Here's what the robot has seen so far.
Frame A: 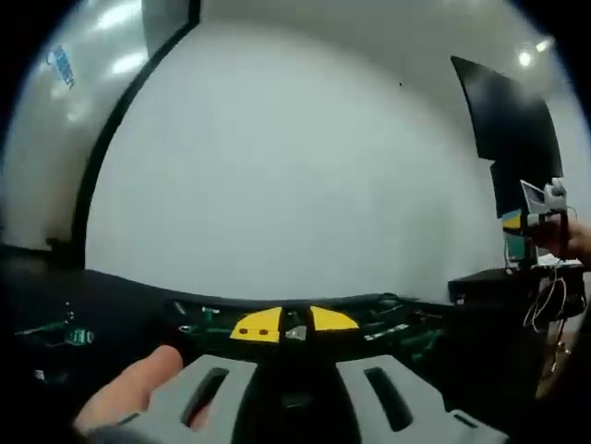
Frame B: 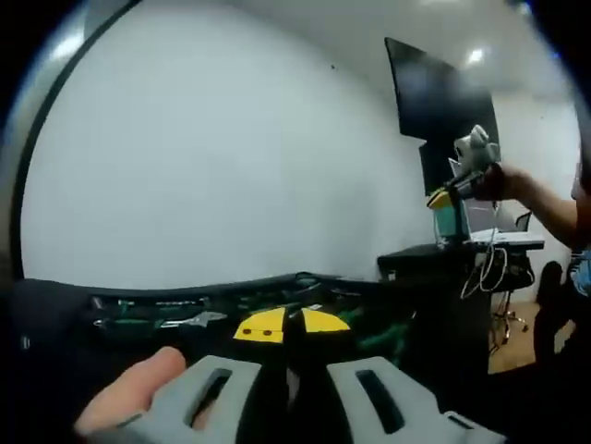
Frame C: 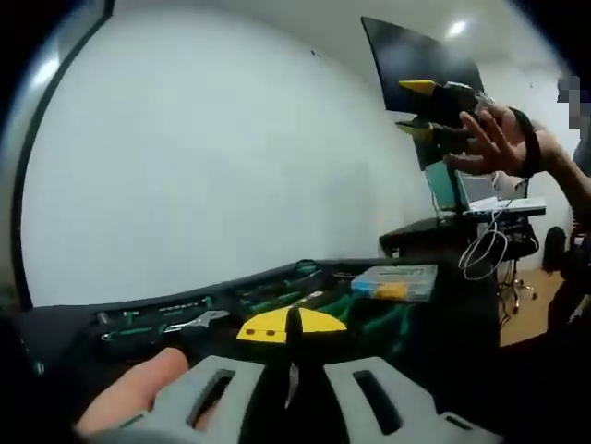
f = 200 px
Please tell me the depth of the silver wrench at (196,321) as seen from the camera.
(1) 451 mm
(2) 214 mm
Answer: (2)
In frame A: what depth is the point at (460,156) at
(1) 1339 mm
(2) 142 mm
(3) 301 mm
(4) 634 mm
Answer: (1)
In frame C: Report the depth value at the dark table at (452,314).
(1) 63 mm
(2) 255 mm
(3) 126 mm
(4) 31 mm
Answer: (3)
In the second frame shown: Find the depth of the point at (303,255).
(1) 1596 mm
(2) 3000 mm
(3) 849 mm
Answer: (3)
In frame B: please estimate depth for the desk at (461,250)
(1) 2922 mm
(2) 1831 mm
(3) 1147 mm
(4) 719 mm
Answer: (4)
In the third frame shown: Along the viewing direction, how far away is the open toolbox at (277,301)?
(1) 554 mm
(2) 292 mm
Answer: (2)
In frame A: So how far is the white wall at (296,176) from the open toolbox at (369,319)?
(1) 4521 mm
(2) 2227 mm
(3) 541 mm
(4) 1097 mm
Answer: (3)
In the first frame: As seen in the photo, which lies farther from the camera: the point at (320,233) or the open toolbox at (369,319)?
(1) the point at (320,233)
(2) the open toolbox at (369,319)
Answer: (1)
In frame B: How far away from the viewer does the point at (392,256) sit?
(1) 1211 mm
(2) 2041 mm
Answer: (1)
